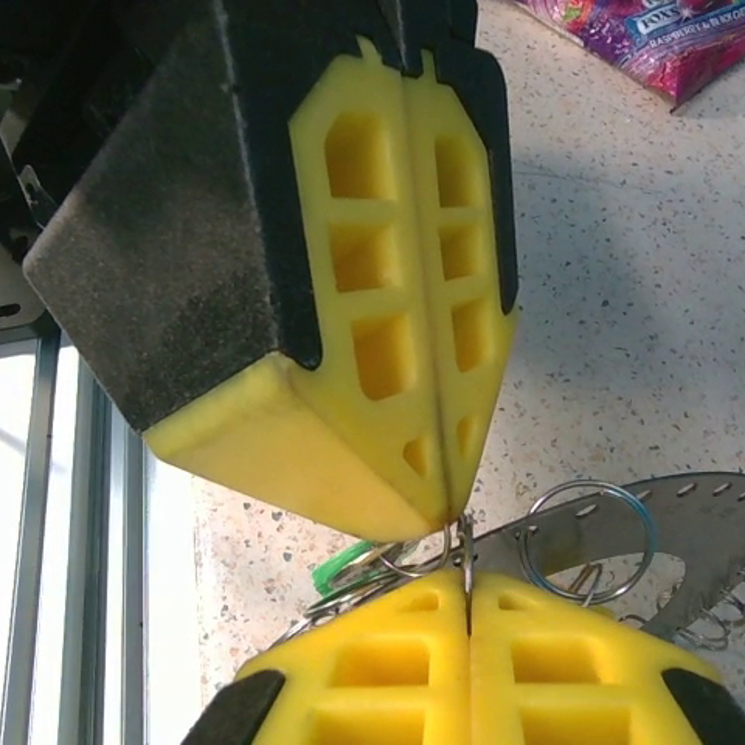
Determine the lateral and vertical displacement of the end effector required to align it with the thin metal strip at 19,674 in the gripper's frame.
I'd say 0.155m to the left and 0.112m down.

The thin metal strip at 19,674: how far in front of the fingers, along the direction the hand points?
0.073m more.

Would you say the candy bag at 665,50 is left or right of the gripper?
Right, I think.

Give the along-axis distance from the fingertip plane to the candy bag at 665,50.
0.318m along the approach axis.

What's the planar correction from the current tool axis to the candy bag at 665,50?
The gripper should go 0.112m to the right and 0.088m up.

